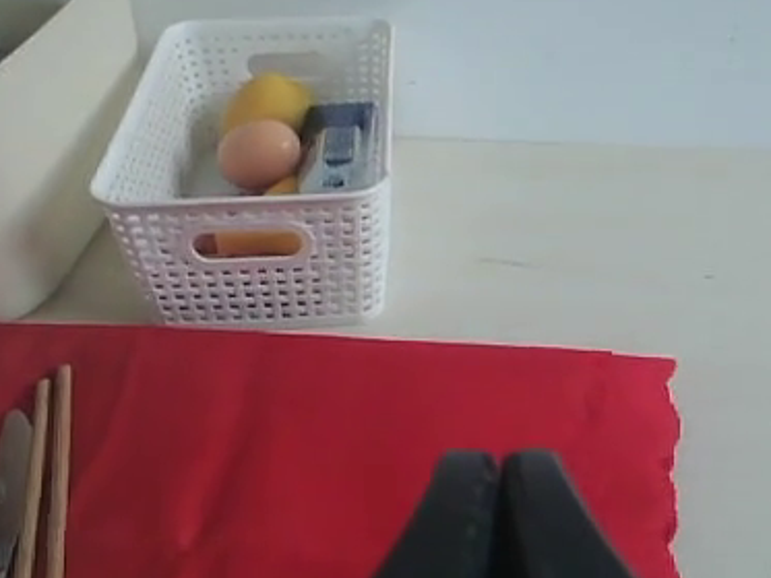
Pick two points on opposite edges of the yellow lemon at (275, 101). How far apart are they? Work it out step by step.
True span: about 5.3 cm
Edges: (227, 103), (310, 101)
Apparent span = sqrt((310 - 227)^2 + (103 - 101)^2) = 83 px
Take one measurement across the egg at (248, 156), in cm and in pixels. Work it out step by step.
True span: about 5.1 cm
Edges: (218, 156), (298, 156)
Apparent span = 298 - 218 = 80 px
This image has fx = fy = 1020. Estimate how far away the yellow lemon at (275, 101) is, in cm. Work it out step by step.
Distance = focal length * true span / apparent span = 1020 * 5.3 / 83 = 65.1 cm
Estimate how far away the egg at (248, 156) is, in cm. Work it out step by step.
Distance = focal length * true span / apparent span = 1020 * 5.1 / 80 = 65.0 cm
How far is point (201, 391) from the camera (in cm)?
50.0
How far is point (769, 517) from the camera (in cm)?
44.8
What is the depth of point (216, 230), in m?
0.51
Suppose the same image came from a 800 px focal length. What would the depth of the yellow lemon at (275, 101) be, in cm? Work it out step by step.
Distance = focal length * true span / apparent span = 800 * 5.3 / 83 = 51.1 cm
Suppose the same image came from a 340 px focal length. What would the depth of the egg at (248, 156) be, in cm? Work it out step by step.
Distance = focal length * true span / apparent span = 340 * 5.1 / 80 = 21.7 cm
